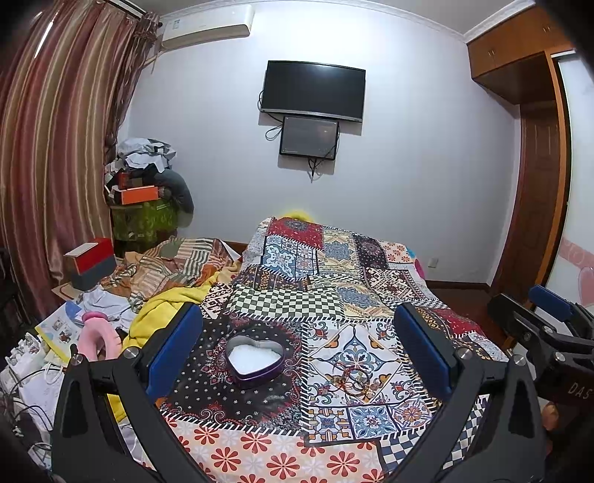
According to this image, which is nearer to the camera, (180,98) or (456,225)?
(180,98)

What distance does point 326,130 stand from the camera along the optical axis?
4.798 ft

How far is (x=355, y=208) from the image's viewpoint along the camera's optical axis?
5.589 feet

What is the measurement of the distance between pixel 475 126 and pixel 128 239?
3.03 metres

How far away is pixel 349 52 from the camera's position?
1295 millimetres

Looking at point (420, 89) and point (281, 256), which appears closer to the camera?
point (281, 256)

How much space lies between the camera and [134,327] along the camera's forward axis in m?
0.43

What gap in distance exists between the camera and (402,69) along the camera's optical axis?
130.2 centimetres

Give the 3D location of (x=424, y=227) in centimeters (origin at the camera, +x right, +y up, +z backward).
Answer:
(106.8, 9.8, -170.9)

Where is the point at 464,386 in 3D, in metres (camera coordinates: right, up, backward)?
(0.052, -0.046, -0.046)

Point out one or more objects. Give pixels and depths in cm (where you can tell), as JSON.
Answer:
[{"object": "striped cloth", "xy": [175, 264], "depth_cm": 100.8}, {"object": "yellow blanket", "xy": [160, 316], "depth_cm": 46.3}, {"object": "red box", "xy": [91, 262]}, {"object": "patchwork bedspread", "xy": [334, 282], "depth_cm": 68.5}, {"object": "wooden door", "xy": [535, 208]}, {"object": "purple heart-shaped tin", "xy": [255, 362], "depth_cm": 32.4}]

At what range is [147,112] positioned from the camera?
4.917ft

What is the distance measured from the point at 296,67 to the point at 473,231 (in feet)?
6.80

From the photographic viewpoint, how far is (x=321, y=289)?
63.8 centimetres

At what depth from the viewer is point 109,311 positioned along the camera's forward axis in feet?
1.72

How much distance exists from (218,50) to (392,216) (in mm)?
2027

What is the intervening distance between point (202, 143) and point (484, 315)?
282.1 cm

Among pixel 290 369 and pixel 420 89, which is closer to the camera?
pixel 290 369
